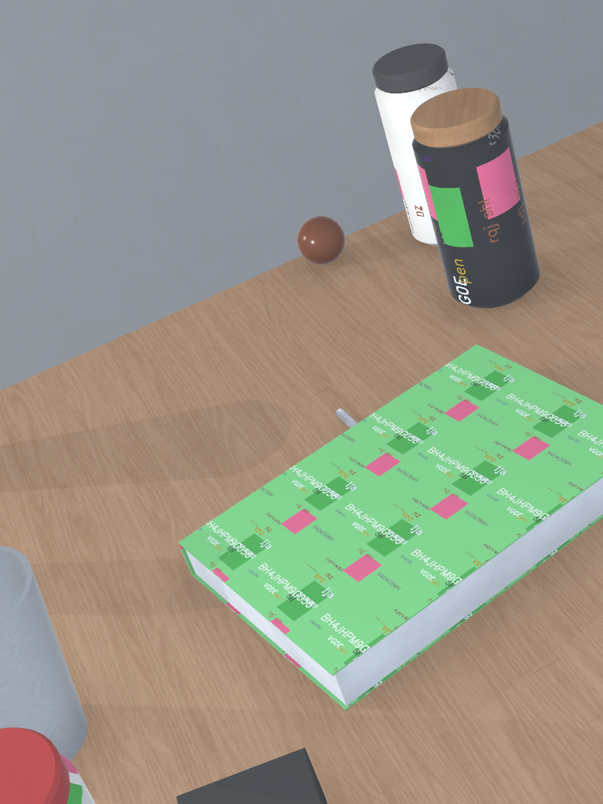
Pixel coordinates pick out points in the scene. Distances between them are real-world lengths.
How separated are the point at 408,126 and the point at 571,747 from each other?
20.99 inches

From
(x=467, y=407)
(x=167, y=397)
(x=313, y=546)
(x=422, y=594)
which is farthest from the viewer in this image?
(x=167, y=397)

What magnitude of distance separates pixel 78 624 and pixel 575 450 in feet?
1.06

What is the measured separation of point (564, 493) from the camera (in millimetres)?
820

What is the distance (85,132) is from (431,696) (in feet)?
2.58

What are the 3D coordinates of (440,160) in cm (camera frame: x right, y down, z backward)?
(9.6, -16.6, -98.1)

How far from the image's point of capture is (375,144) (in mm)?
1487

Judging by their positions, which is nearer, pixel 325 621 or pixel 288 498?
pixel 325 621

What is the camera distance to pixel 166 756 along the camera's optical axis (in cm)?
78.0

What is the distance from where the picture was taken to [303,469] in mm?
908

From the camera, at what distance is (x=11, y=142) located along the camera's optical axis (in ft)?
4.43

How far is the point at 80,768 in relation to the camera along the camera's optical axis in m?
0.79

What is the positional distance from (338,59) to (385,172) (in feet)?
0.45

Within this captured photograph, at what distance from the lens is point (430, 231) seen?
1133 millimetres

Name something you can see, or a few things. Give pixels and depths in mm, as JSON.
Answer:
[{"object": "book", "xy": [408, 520], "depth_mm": 839}]

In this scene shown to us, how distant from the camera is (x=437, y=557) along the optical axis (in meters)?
0.81

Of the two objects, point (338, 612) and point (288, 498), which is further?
point (288, 498)

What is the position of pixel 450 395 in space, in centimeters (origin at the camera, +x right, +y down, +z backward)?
(9.7, -0.4, -92.9)
